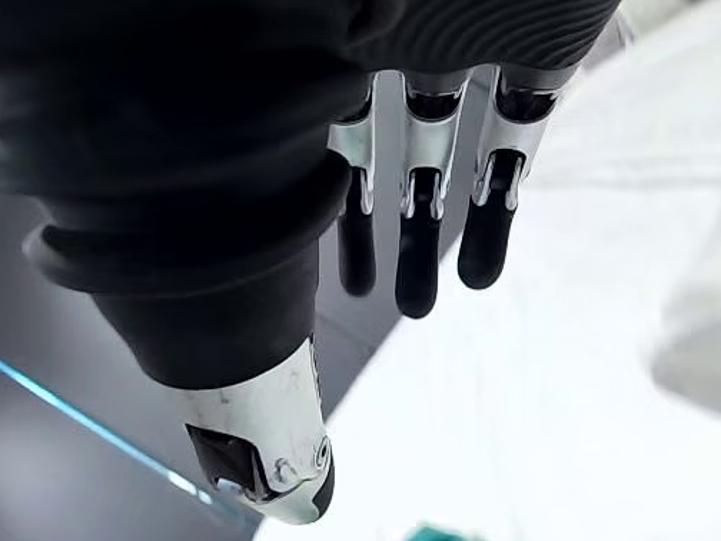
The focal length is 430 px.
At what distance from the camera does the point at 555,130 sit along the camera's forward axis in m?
0.685

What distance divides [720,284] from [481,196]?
6.14 inches

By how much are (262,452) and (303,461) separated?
1.4 cm

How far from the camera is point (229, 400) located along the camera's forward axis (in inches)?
3.45

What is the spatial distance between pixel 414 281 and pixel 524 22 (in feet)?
0.309

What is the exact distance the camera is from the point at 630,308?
0.289m

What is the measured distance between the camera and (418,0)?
6.7cm

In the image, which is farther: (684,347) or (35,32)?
(684,347)

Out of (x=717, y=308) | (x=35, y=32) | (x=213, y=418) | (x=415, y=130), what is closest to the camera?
(x=35, y=32)

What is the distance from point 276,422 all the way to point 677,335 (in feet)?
0.733

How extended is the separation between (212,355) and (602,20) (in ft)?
0.317

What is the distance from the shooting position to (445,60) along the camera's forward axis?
8.2cm

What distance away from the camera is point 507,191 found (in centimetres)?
13.7

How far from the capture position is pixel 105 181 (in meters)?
0.052

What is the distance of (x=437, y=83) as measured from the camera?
0.112m

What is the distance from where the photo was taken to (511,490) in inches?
11.86

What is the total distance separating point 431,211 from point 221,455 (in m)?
0.103

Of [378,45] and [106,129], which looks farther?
[378,45]

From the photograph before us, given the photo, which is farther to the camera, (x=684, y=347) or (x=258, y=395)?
(x=684, y=347)

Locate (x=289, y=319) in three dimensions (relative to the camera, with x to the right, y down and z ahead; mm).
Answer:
(-13, 9, 79)

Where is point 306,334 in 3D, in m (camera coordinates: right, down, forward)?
(-0.012, 0.014, 0.093)

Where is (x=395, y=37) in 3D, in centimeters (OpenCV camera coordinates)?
(0.6, -3.8, 7.3)

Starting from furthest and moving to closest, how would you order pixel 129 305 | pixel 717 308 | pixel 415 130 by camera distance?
pixel 717 308
pixel 415 130
pixel 129 305
